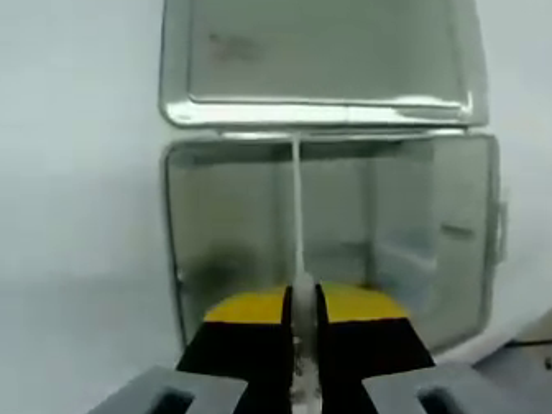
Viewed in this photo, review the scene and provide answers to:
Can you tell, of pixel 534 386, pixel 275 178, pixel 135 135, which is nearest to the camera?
pixel 135 135

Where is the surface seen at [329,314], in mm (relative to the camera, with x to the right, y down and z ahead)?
(13, 29, 89)

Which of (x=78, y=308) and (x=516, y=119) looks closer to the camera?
(x=78, y=308)

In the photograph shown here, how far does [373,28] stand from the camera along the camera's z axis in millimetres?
149

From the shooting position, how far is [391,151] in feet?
0.62

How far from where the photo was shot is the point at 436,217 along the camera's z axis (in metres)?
0.20

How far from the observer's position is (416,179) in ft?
0.64

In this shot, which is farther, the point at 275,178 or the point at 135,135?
the point at 275,178

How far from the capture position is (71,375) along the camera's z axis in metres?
0.16

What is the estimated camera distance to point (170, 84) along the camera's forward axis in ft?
0.37

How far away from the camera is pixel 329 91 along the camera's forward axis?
0.14 meters

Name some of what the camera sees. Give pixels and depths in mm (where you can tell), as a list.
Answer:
- divider (298, 202)
- box (414, 229): 201 mm

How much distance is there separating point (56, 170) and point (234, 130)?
9.0cm

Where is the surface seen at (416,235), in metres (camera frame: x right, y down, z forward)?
(0.085, 0.020, 0.202)

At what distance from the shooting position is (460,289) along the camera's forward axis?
17.7 centimetres

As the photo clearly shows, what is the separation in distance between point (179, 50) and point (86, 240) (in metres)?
0.10

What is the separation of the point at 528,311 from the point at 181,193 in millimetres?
326

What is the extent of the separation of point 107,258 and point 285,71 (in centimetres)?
12.0
